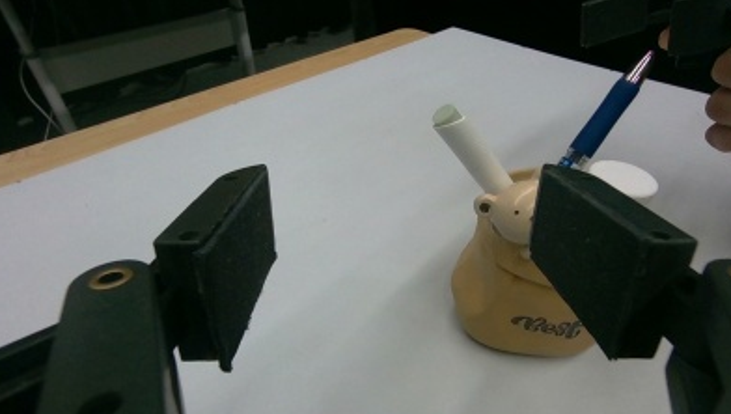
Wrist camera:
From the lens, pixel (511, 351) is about 21 centimeters away.
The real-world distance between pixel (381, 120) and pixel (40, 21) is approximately 187 centimeters.
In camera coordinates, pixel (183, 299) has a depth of 6 centimeters.
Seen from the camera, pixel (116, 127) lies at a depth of 45 centimeters.
